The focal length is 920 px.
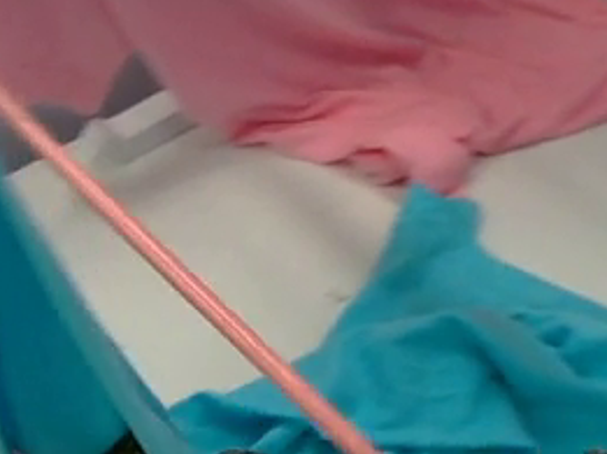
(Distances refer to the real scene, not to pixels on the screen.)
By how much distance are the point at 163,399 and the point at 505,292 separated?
0.675 feet

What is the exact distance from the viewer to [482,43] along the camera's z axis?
0.704 meters

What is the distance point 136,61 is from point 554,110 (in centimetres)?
29.6

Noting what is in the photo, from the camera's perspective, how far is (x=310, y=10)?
65.1 centimetres

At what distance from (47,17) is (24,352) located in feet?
1.285

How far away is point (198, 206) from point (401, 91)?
165 millimetres

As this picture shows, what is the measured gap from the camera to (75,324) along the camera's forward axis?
0.234 metres

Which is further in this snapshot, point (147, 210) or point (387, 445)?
point (147, 210)

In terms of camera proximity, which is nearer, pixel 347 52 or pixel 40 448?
pixel 40 448

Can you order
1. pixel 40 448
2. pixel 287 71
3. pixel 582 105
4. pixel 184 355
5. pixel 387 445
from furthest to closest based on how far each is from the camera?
pixel 287 71, pixel 582 105, pixel 184 355, pixel 387 445, pixel 40 448

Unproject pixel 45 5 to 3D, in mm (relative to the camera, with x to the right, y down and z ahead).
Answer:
(-152, -130, 588)

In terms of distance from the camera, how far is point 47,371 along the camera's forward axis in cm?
24.7

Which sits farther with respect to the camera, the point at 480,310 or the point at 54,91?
the point at 54,91

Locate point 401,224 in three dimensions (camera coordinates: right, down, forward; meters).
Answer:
(0.059, -0.001, 0.557)

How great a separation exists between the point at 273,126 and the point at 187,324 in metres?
0.176

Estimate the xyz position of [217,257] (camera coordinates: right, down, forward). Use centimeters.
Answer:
(-5.5, 2.1, 60.9)

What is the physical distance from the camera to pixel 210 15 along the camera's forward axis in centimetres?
62.3

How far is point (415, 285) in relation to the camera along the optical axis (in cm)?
53.8

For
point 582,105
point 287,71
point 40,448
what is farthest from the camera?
point 287,71

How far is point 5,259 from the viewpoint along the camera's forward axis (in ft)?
0.766

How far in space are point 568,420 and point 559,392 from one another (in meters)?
0.015

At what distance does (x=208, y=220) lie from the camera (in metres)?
0.639

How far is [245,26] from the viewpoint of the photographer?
2.101 feet
